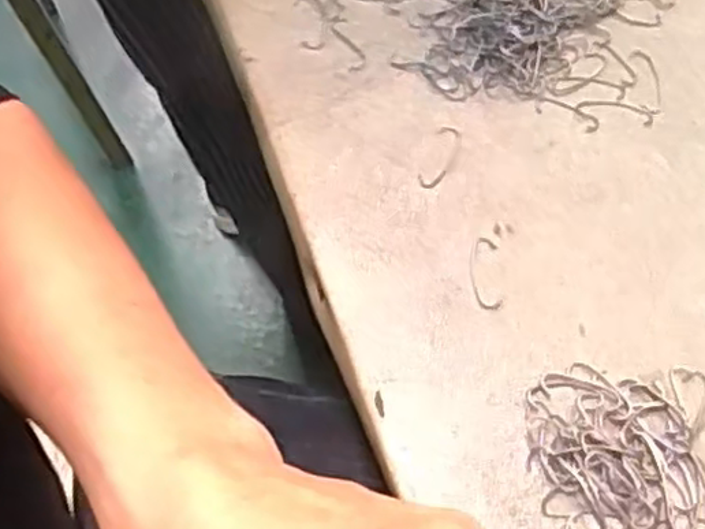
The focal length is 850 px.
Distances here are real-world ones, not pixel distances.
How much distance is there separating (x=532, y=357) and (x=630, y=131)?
0.138 meters

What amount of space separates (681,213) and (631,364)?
8.3cm

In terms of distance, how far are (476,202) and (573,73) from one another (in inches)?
3.86

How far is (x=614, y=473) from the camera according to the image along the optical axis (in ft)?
1.085

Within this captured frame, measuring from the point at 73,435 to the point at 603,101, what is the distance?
305 millimetres

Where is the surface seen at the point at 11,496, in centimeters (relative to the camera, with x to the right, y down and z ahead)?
(-12.0, 8.3, 33.4)

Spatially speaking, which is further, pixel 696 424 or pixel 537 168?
pixel 537 168

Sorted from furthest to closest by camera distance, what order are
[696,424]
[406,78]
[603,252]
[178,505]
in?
[406,78] → [603,252] → [696,424] → [178,505]

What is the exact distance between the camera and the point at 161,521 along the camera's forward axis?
0.686 ft

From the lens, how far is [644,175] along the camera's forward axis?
403 mm

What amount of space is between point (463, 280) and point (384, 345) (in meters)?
0.046

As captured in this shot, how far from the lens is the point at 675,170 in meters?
0.401

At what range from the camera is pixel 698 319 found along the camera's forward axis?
36.1 cm

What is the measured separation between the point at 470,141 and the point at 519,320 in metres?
0.101

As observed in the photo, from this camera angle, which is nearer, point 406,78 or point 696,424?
point 696,424

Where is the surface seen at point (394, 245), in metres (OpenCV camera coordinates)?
(0.021, -0.009, 0.400)

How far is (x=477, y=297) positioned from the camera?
38.1cm

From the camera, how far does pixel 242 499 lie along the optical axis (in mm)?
209

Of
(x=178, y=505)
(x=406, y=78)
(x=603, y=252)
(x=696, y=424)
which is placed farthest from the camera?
(x=406, y=78)

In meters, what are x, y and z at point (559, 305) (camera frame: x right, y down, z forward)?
(0.094, 0.019, 0.374)

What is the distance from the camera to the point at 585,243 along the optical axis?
386 millimetres

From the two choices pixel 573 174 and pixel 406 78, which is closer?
pixel 573 174

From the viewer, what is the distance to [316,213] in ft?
1.354
